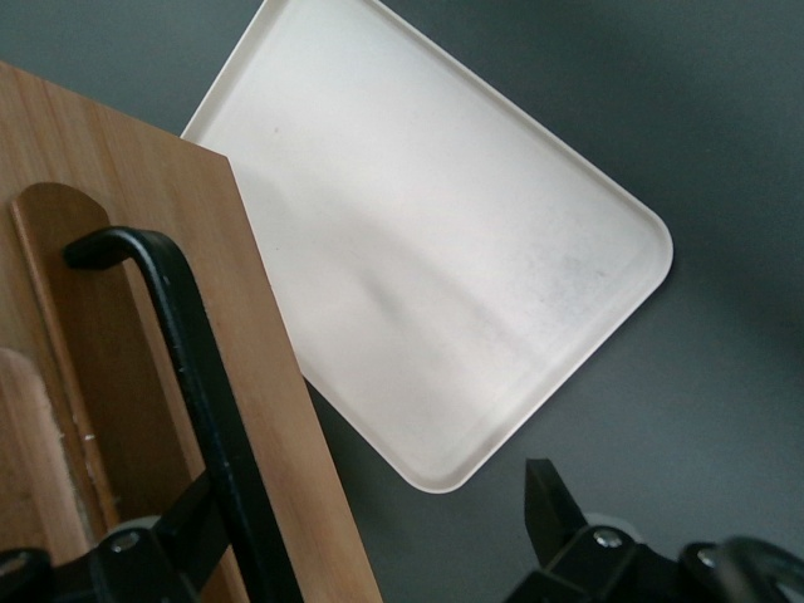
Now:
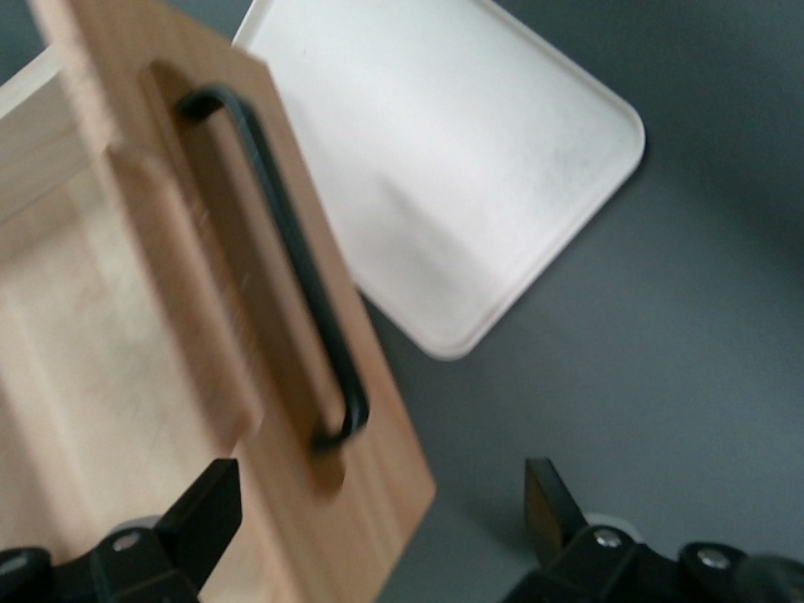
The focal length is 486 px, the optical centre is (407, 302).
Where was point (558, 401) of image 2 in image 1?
hidden
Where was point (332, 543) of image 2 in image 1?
out of view
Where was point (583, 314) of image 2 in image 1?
[598, 449]
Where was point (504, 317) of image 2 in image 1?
[503, 446]
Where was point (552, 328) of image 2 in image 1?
[561, 463]
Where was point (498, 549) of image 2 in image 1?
out of view
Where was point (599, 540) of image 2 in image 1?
on the gripper
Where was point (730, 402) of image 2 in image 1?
hidden
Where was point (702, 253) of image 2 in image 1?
[741, 385]
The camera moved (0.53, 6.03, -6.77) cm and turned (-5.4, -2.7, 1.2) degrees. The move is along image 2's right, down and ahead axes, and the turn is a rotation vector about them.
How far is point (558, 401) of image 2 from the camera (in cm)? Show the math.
In image 1: hidden, so can't triangulate
Depth: about 44.1 cm
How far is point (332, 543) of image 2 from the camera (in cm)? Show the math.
In image 1: out of view, so can't triangulate
Depth: about 20.6 cm
